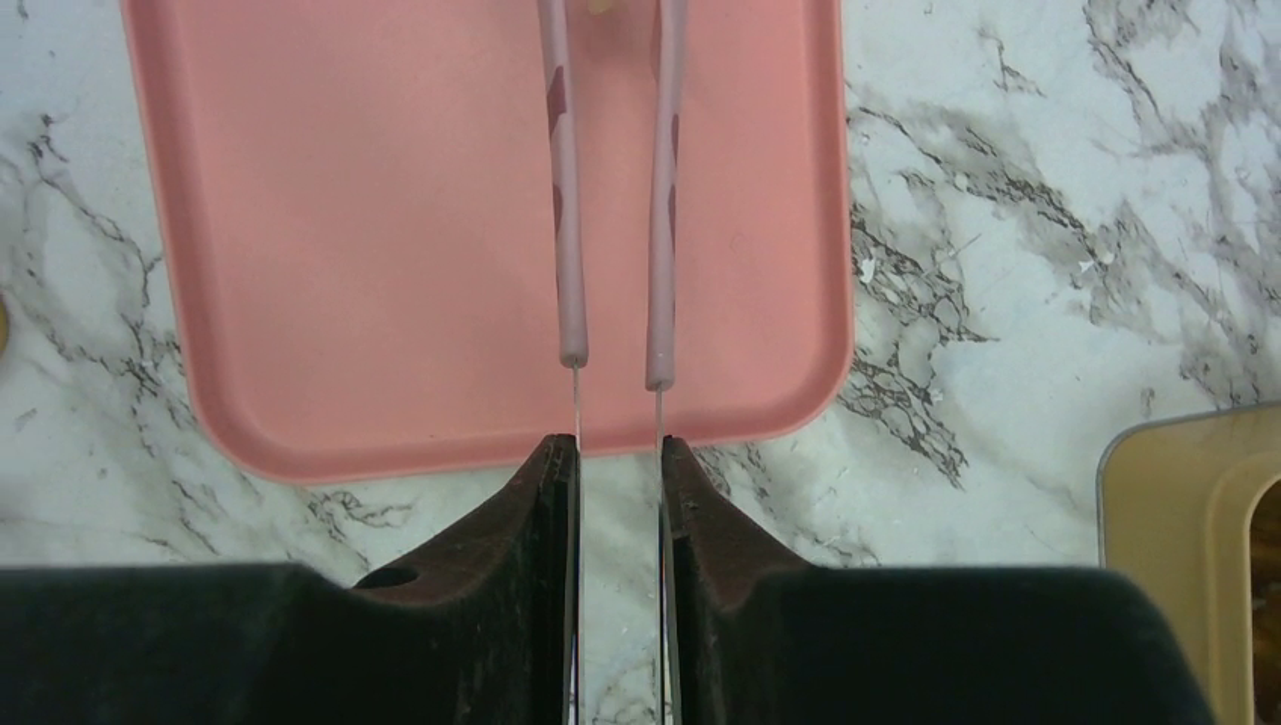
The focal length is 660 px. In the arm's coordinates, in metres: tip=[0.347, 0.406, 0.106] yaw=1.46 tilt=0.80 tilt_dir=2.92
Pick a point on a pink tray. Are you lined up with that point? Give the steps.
Pink tray: pixel (345, 117)
Where the gripper would land if lowered straight down: (605, 401)
Gap right in the picture ≈ -0.084 m
Gap up in the picture ≈ 0.096 m
Picture right, in the arm's axes = (cos(yaw), sin(yaw)) = (cos(1.46), sin(1.46)) = (0.111, 0.994)
Picture up, in the arm's axes = (-sin(yaw), cos(yaw)) = (-0.994, 0.111)
Move = gap right × picture right + gap up × picture up = -0.084 × (0.111, 0.994) + 0.096 × (-0.994, 0.111) = (-0.105, -0.073) m
Goal = tip + move = (0.347, 0.406) + (-0.105, -0.073) = (0.242, 0.333) m
Distance to move = √((-0.105)² + (-0.073)²) = 0.128 m
Lined up (within 0.02 m)? 0.128 ≥ 0.02, so no
